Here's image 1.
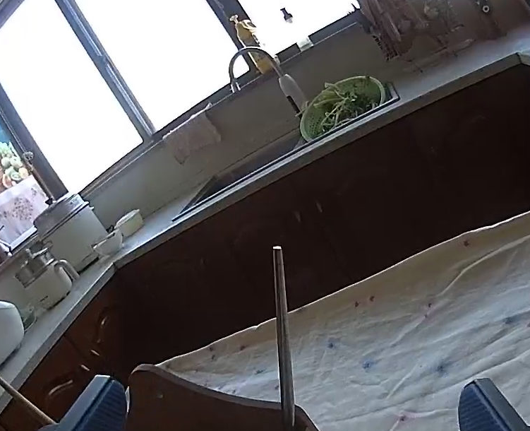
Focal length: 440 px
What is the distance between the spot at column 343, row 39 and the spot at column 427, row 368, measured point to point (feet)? Somewhere around 4.6 feet.
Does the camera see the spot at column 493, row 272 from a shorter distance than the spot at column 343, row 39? Yes.
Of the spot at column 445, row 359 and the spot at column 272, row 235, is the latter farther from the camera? Yes.
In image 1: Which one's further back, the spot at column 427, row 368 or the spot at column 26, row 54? That would be the spot at column 26, row 54.
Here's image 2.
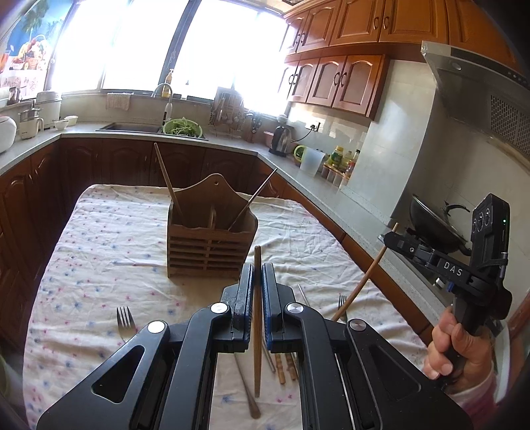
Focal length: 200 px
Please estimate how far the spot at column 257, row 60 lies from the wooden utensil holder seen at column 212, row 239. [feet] Around 6.7 feet.
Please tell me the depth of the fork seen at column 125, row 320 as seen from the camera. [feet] Close to 0.8 feet.
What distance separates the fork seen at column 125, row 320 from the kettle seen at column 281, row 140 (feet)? Around 4.8 feet, point to point.
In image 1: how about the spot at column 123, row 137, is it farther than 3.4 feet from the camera Yes.
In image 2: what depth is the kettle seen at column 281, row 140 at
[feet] That's 4.8 feet.
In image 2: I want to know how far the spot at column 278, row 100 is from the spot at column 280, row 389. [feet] 6.9 feet or so.
